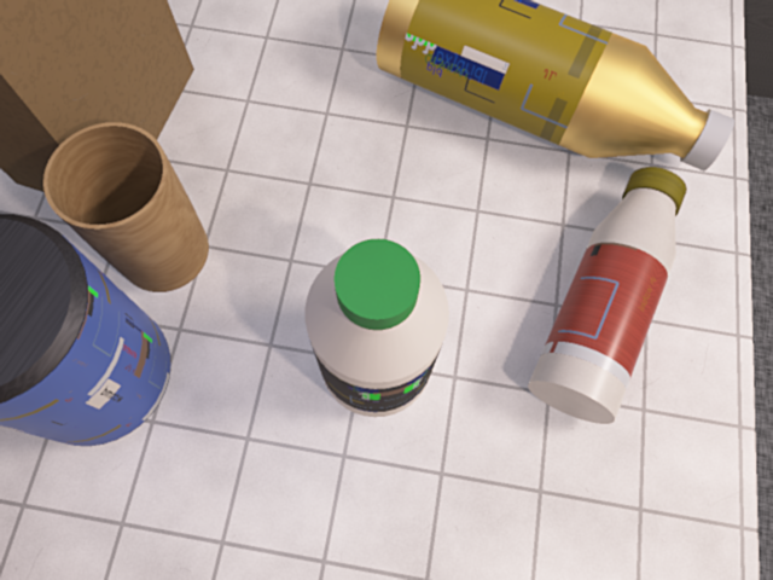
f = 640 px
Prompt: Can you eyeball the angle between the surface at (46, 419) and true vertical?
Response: about 0 deg

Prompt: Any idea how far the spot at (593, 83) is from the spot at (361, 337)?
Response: about 190 millimeters

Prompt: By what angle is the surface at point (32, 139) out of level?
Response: about 90 deg

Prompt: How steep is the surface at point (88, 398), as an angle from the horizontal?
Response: about 90 deg

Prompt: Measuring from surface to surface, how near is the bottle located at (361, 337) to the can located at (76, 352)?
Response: about 75 millimeters

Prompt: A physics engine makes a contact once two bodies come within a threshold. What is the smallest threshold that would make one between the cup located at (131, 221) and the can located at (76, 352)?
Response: about 10 millimeters

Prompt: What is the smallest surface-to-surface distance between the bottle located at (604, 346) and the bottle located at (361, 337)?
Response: about 46 millimeters

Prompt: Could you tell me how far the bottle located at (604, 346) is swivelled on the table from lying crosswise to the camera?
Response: about 63 deg

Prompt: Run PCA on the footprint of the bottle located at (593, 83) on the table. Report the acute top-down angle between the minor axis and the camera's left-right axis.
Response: about 66 deg

